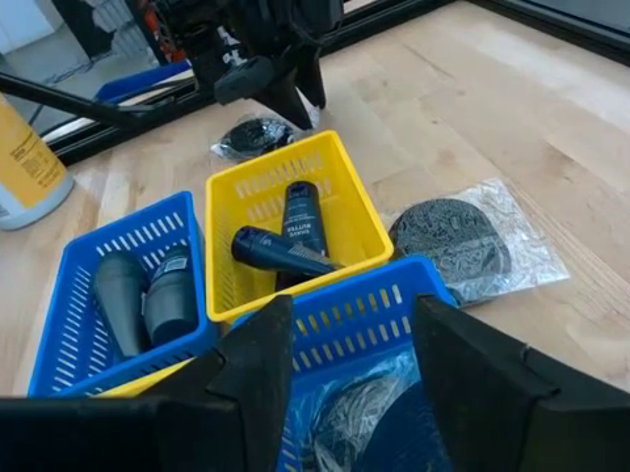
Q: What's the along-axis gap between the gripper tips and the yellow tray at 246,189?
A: About 25.0 cm along the axis.
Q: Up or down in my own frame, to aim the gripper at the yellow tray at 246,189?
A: The gripper should go down.
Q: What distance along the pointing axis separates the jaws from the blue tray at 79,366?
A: Estimated 13.8 cm.
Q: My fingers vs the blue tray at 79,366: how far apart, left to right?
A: Maybe 16.5 cm left.
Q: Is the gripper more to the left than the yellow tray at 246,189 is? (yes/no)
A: no
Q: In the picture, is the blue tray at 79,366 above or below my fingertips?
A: The blue tray at 79,366 appears below the fingertips in the picture.
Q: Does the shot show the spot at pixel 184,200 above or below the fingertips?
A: The spot at pixel 184,200 appears above the fingertips in the shot.
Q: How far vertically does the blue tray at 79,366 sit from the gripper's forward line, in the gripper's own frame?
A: Offset is 12.3 cm down.
